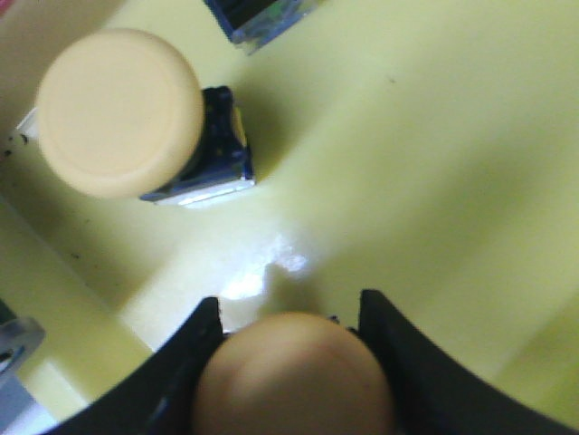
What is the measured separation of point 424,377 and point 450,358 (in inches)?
0.40

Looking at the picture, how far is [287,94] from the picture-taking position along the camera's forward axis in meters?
0.176

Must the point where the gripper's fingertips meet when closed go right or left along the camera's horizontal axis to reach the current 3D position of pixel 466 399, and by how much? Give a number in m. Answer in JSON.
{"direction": "right", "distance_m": 0.025}

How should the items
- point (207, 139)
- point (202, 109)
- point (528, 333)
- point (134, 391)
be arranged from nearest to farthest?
point (134, 391) < point (202, 109) < point (207, 139) < point (528, 333)

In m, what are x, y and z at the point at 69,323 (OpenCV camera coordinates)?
(-0.079, 0.042, 0.163)

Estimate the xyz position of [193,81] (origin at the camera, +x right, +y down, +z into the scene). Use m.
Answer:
(-0.022, -0.029, 0.105)

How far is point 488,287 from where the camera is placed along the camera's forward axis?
0.536 feet

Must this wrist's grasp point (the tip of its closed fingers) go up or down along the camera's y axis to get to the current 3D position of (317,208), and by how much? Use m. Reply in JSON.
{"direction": "up", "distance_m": 0.031}

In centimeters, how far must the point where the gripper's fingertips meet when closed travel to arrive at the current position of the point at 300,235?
6.0

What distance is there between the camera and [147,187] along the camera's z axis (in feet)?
0.333

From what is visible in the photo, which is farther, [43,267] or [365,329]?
[43,267]

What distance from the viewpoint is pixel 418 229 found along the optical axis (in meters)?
0.168

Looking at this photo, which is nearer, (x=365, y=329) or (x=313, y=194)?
(x=365, y=329)

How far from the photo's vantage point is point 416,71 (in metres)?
0.171

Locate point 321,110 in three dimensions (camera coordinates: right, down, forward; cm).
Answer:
(1.4, -3.8, 17.4)

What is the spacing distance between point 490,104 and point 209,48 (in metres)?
0.111

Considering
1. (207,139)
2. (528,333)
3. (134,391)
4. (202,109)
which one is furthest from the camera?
(528,333)

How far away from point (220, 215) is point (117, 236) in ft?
0.142

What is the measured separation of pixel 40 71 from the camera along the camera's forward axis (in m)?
0.179

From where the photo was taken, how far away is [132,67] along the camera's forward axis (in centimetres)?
10.2

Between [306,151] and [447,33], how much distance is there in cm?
6.9

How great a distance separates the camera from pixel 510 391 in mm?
160

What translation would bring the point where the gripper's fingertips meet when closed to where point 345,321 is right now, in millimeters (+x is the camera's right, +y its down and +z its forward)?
(19, 11, 52)

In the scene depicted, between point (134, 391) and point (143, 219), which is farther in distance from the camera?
point (143, 219)

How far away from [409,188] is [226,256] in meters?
0.075

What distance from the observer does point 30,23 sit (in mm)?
165

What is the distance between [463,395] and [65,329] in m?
0.140
